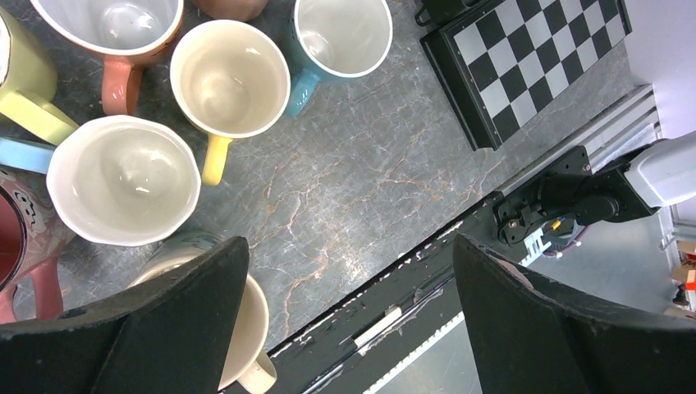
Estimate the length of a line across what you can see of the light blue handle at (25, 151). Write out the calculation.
Physical span ≈ 1.7 cm
Endpoints: (22, 169), (27, 141)
Apparent span = √((27 - 22)² + (169 - 141)²) = 28 px
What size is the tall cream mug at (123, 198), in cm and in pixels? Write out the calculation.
Physical span ≈ 8.1 cm
Endpoints: (123, 116), (123, 245)
Apparent span = 245 - 116 = 129 px
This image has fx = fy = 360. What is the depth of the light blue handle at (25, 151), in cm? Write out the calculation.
Distance = focal length × physical span / apparent span = 360 × 1.7 / 28 = 21.9 cm
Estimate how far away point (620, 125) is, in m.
0.592
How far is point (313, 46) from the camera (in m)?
0.365
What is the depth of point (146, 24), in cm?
30.3
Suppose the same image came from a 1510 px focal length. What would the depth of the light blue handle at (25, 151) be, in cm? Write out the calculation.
Distance = focal length × physical span / apparent span = 1510 × 1.7 / 28 = 91.7 cm
